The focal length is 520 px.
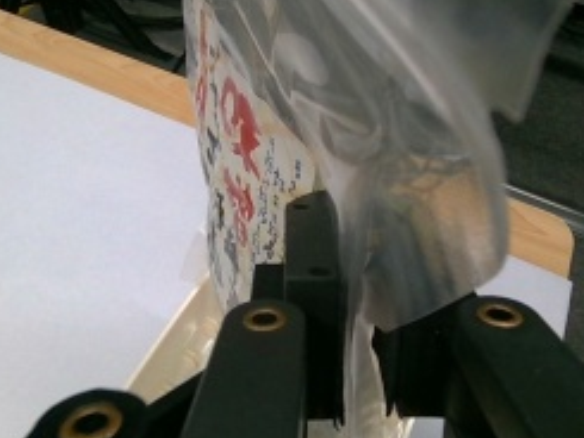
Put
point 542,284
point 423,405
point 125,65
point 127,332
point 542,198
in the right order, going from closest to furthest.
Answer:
point 423,405 < point 127,332 < point 542,284 < point 125,65 < point 542,198

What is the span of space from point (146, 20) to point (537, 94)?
4.166 ft

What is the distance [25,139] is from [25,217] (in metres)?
0.090

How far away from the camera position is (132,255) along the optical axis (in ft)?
1.299

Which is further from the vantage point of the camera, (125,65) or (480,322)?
(125,65)

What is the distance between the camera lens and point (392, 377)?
8.2 centimetres

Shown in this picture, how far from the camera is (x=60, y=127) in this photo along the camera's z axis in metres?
0.472

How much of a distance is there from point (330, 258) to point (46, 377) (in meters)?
0.318

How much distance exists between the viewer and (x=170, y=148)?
46.2 cm

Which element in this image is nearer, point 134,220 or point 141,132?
point 134,220

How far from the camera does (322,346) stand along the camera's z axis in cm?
8.1

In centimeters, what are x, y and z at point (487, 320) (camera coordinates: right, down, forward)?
(2.8, 1.4, 7.3)

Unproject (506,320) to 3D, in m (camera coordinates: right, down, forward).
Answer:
(0.031, 0.015, 0.075)

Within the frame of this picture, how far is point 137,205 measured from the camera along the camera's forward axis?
1.391 feet

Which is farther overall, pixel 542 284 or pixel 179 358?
pixel 542 284

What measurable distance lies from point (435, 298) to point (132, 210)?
14.80 inches

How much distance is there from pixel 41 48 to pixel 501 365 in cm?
61.3

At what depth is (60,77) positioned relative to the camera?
51.2 centimetres

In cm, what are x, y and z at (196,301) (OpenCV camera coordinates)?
(-5.9, 5.0, 32.4)

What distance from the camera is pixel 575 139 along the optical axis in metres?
1.469

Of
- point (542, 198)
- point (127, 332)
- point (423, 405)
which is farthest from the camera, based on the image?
point (542, 198)

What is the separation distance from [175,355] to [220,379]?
272 millimetres

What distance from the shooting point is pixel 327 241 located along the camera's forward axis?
3.50 inches
